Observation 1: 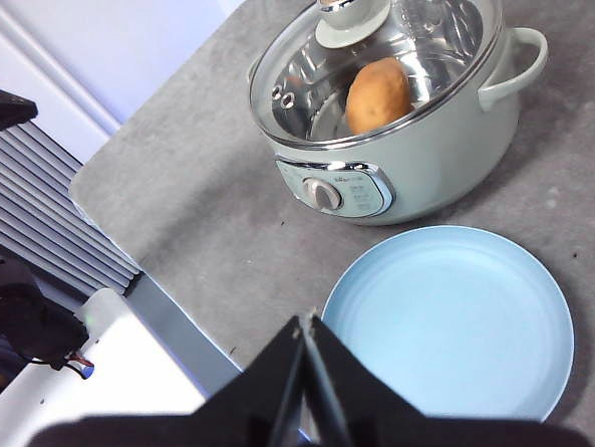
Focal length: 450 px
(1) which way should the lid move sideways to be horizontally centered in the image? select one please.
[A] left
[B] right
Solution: [A] left
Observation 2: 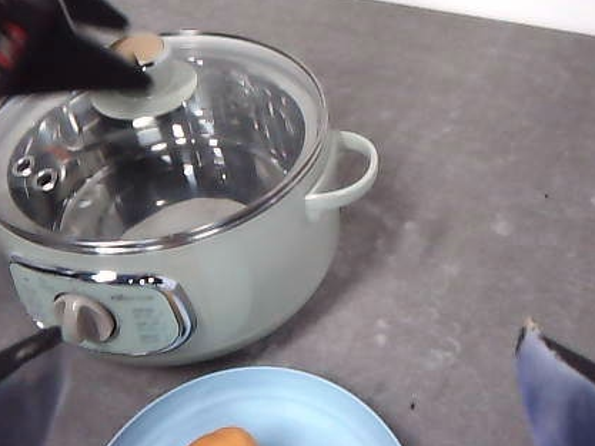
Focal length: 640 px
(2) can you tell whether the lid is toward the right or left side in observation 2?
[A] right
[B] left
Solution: [B] left
